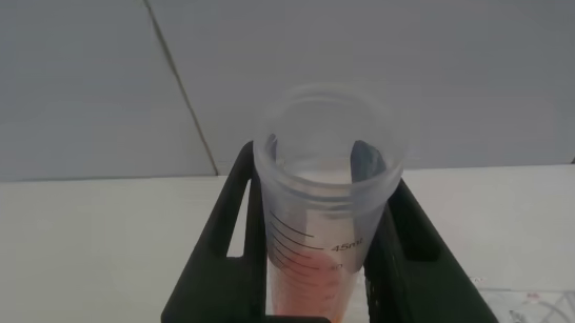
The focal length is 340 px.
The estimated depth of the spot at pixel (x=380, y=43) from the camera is 298 millimetres.
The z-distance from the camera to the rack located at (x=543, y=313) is 250 millimetres.
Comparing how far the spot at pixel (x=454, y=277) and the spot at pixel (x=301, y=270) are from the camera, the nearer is the spot at pixel (x=454, y=277).
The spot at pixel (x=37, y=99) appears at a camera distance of 379 millimetres.
